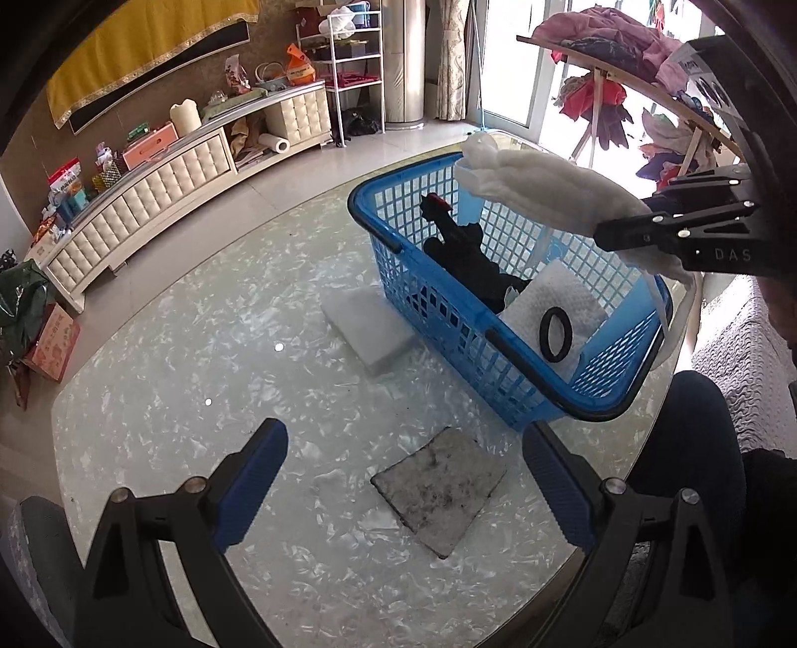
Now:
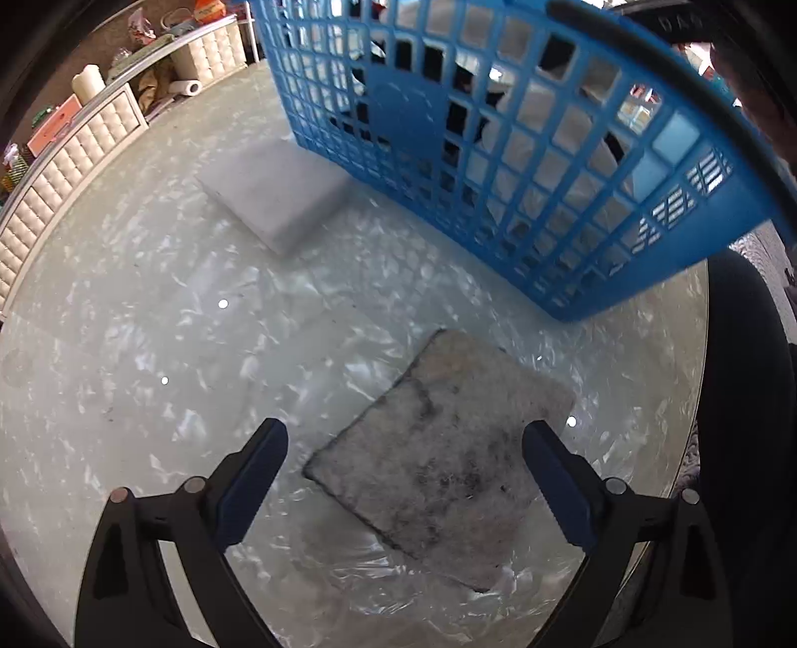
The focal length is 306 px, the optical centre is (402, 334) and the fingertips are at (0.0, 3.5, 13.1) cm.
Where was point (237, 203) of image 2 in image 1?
[348, 334]
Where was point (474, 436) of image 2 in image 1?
[453, 478]
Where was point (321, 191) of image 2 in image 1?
[398, 342]
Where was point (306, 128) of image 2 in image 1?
[392, 293]
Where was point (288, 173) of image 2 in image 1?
[380, 325]
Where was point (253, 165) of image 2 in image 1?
[358, 310]
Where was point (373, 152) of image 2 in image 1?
[427, 323]
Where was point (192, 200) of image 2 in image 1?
[313, 314]
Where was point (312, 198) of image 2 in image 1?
[393, 346]
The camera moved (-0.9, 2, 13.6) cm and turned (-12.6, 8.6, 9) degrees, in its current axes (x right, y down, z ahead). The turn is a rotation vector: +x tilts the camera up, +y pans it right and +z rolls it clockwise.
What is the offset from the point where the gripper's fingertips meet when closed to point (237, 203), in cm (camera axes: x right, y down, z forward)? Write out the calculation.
Match in image 1: (348, 334)
Lens distortion: too large to triangulate
Estimated depth ≈ 13.9 cm
Right of the camera ≈ -9.1 cm
Down from the camera ≈ -7.2 cm
From the fingertips = (right, down, depth) - fingertips = (-9.1, -7.2, 13.9) - (0.0, 3.5, 13.1) = (-9.1, -10.7, 0.8) cm
Between the fingers? no
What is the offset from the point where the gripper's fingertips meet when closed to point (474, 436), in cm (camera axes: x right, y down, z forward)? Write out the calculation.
Match in image 1: (453, 478)
Lens distortion: too large to triangulate
Estimated depth ≈ 11.5 cm
Right of the camera ≈ 2.9 cm
Down from the camera ≈ 4.1 cm
From the fingertips = (right, down, depth) - fingertips = (2.9, 4.1, 11.5) - (0.0, 3.5, 13.1) = (2.9, 0.6, -1.6) cm
Between the fingers? maybe
